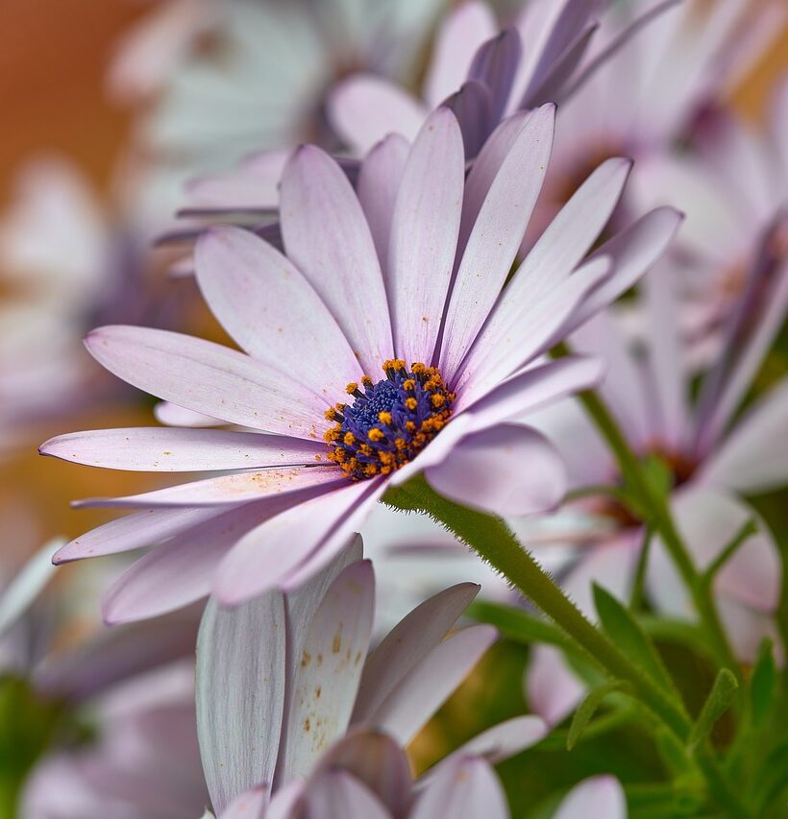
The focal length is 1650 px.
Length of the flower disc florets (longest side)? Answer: 12mm.
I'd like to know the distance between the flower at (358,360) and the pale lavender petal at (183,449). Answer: 22mm.
